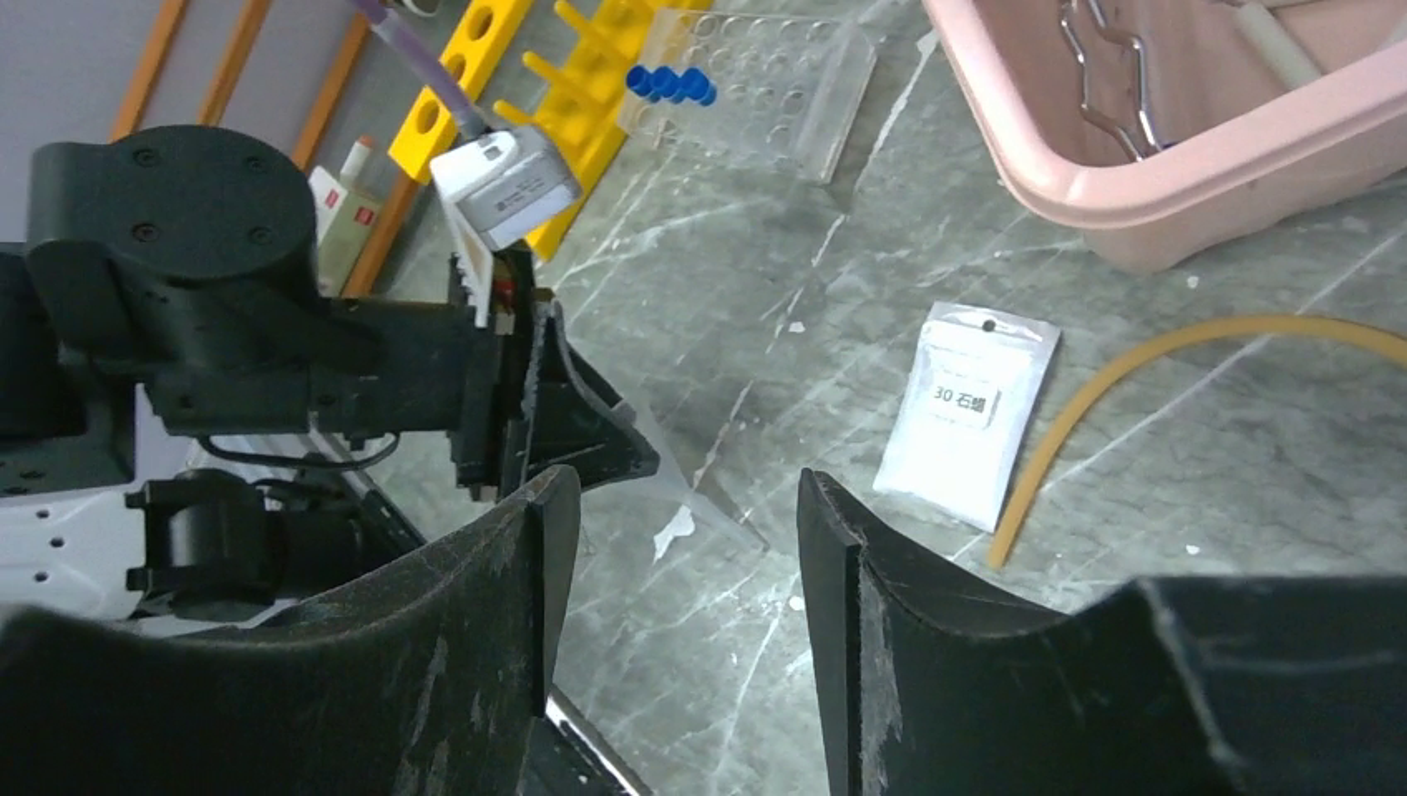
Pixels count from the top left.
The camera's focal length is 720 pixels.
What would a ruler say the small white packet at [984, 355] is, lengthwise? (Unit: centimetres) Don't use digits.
Nine centimetres.
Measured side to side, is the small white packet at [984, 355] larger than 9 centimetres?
No.
